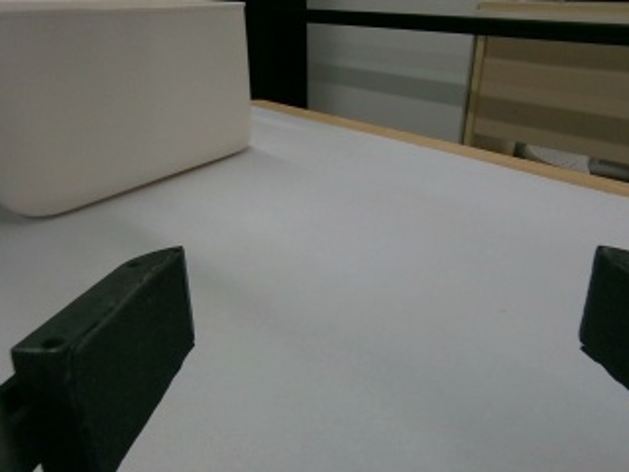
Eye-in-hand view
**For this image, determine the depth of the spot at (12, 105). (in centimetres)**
Around 30.7 centimetres

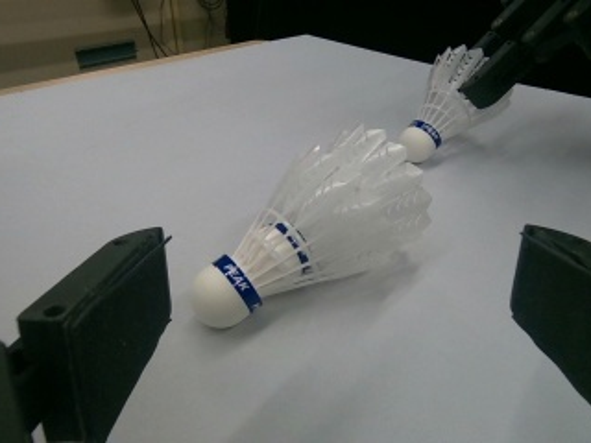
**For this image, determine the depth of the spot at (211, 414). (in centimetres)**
Around 13.7 centimetres

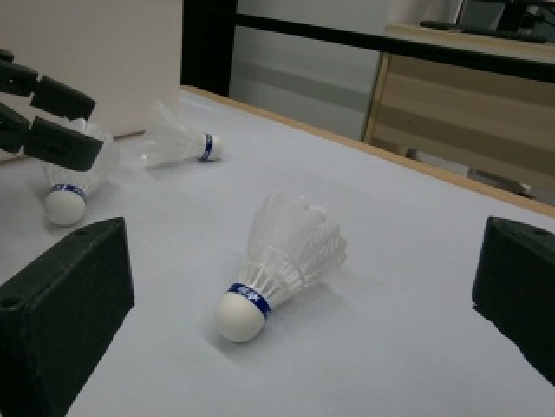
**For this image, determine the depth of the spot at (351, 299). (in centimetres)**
Around 23.2 centimetres

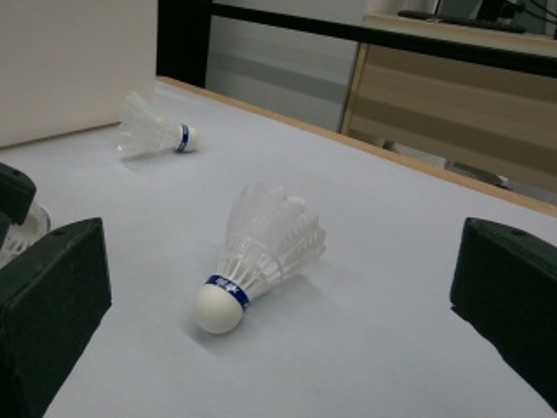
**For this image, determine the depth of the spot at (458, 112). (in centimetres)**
Around 134.2 centimetres

